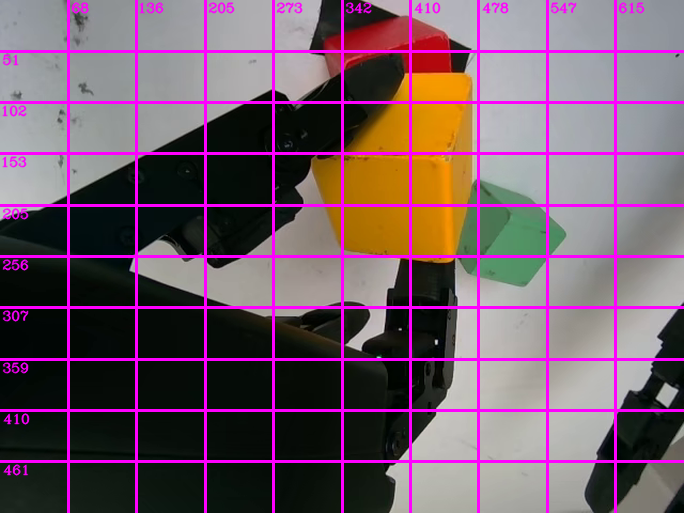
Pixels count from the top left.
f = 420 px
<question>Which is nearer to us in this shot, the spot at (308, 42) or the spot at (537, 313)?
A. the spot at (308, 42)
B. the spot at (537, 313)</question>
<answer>A. the spot at (308, 42)</answer>
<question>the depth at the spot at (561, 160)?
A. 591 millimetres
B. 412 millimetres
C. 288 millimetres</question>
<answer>C. 288 millimetres</answer>
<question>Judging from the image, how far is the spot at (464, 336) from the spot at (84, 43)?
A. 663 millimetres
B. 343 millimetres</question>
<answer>B. 343 millimetres</answer>
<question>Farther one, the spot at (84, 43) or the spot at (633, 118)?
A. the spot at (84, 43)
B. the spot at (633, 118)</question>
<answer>B. the spot at (633, 118)</answer>
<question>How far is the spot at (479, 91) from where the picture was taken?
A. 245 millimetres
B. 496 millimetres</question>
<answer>A. 245 millimetres</answer>
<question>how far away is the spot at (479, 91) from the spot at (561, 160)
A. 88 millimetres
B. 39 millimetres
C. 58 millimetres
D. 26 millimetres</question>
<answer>A. 88 millimetres</answer>
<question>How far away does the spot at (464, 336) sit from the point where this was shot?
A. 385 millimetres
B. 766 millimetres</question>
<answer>A. 385 millimetres</answer>
